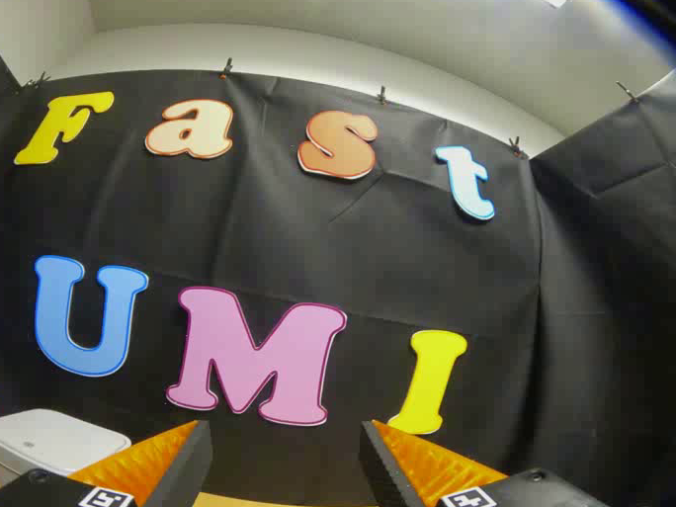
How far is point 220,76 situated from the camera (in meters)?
0.819

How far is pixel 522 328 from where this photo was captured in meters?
0.784

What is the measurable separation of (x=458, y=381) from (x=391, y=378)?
19.2 cm

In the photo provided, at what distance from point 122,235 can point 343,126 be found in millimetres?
666

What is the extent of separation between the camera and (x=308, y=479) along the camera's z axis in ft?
1.883

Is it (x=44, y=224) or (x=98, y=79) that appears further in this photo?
(x=98, y=79)

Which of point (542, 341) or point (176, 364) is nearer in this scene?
point (176, 364)

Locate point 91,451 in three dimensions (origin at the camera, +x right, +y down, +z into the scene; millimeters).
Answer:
(-335, 314, 255)

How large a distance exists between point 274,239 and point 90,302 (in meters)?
0.452

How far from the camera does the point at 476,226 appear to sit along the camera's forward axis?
2.712 ft

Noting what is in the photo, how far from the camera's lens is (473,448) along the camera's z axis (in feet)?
2.182

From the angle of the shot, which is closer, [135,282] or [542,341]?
[135,282]

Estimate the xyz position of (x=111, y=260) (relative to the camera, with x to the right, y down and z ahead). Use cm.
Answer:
(-49.6, 0.5, 56.8)

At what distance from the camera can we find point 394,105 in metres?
0.950

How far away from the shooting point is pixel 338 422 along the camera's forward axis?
0.608 m

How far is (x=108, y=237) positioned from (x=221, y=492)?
77.3cm

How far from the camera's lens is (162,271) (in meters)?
0.593

